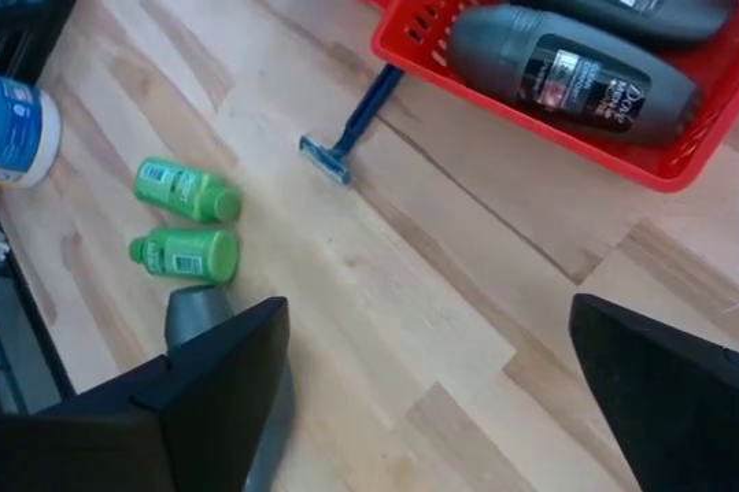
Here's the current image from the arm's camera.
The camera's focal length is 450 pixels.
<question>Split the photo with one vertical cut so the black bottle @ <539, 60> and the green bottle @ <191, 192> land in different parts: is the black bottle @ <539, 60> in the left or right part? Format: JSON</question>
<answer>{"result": "right"}</answer>
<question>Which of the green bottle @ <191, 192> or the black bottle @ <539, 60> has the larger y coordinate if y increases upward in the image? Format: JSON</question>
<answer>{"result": "the black bottle"}</answer>
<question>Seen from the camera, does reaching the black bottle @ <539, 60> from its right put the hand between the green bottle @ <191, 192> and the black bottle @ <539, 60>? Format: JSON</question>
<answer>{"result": "no"}</answer>
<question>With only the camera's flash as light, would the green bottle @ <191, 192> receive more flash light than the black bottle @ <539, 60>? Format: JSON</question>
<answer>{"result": "no"}</answer>
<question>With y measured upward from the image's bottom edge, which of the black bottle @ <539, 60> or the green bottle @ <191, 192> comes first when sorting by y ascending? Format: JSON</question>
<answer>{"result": "the green bottle"}</answer>
